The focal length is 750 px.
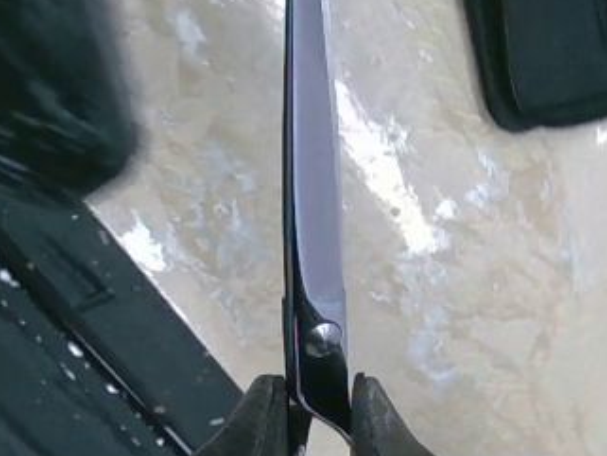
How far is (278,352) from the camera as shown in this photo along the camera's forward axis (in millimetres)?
335

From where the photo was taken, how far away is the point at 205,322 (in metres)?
0.324

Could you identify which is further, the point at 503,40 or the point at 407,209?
the point at 407,209

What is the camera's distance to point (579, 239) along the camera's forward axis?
0.354 meters

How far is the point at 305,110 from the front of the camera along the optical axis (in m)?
0.119

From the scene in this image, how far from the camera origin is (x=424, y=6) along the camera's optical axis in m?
0.313

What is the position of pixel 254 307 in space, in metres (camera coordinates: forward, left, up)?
(0.327, 0.021, -0.035)

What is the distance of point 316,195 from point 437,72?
21.2cm

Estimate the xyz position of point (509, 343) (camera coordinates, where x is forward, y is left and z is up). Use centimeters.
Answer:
(36.0, -10.2, -5.7)

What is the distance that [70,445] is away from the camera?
0.319 metres

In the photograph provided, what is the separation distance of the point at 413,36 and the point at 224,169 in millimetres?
95

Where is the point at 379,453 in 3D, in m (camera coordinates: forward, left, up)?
(0.097, -0.010, -0.030)

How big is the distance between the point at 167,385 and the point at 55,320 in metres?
0.056

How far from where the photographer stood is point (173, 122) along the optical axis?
30.2cm

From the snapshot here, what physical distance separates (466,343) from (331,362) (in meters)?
0.236

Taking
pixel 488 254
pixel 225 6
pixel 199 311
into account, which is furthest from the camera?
pixel 488 254

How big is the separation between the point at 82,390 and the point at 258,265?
92 mm

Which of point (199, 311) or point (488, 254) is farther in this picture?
point (488, 254)

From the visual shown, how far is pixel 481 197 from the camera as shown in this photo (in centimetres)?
33.8

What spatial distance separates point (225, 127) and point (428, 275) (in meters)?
0.113

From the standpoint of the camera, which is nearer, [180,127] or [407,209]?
[180,127]

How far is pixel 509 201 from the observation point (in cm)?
34.2

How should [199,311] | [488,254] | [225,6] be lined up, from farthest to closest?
1. [488,254]
2. [199,311]
3. [225,6]
